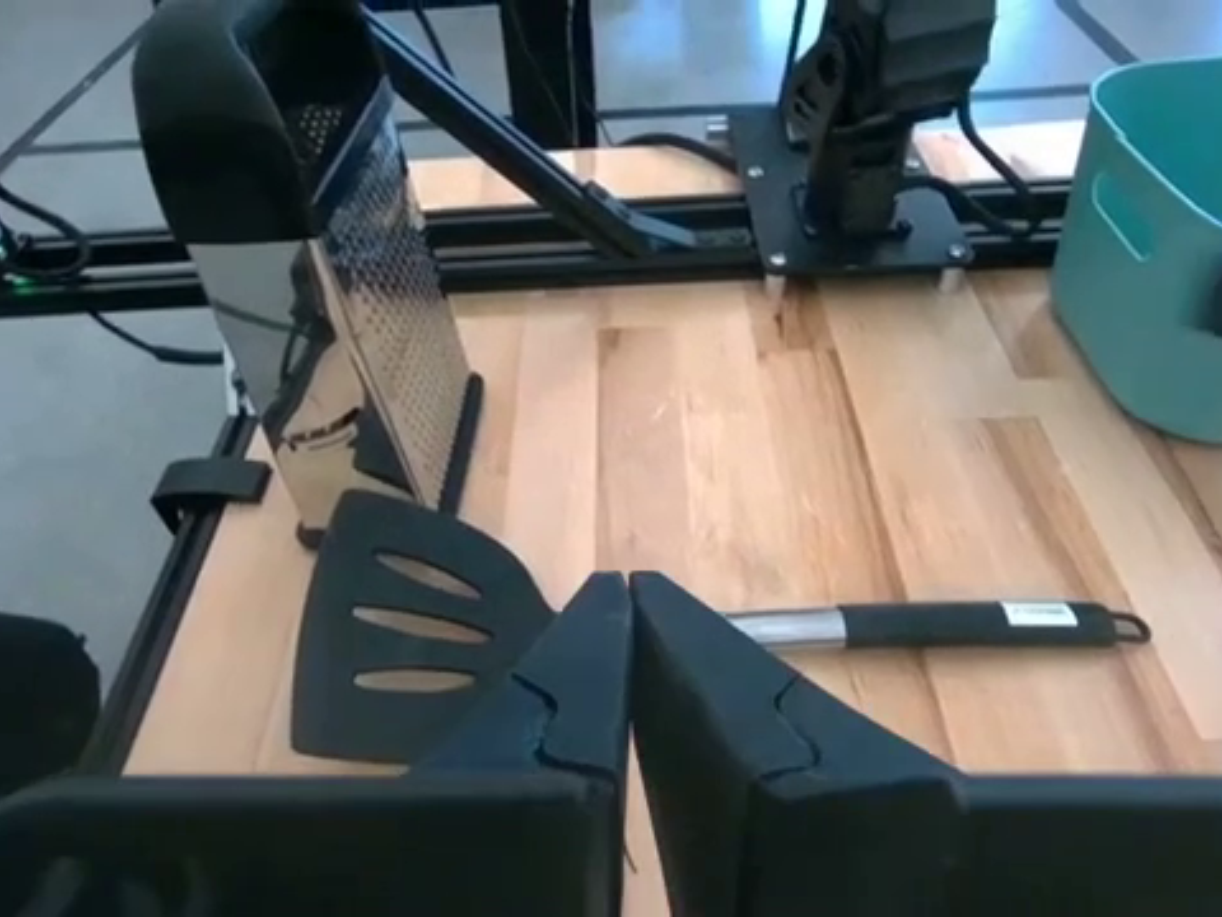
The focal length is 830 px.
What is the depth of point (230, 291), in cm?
30.2
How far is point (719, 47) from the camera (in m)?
2.828
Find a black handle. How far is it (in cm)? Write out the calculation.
Pixel: (915, 625)
Edge pixels: (846, 626), (1144, 622)
Size in pixels = sqrt((1144 - 846)^2 + (626 - 622)^2) = 298 px
Actual size ≈ 12.5 cm
Distance from the camera = focal length * actual size / size in pixels = 830 * 12.5 / 298 = 34.8 cm
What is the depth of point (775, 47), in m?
2.788
